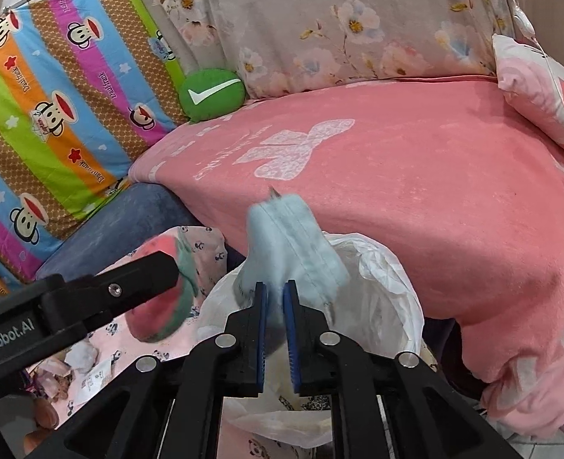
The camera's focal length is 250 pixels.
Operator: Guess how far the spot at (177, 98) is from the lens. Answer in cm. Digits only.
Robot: 117.6
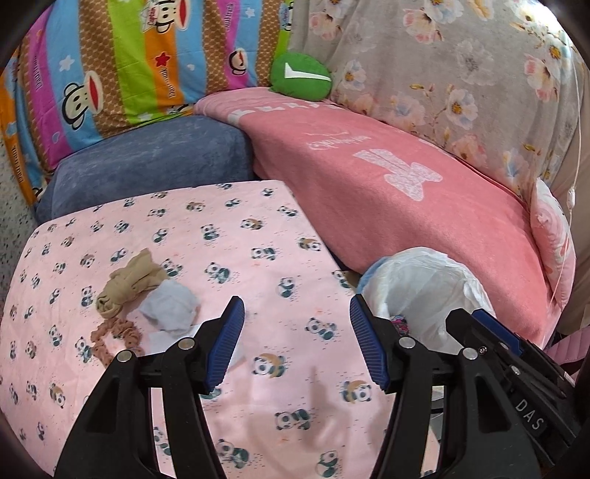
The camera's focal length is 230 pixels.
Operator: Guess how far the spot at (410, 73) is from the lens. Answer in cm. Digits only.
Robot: 72.4
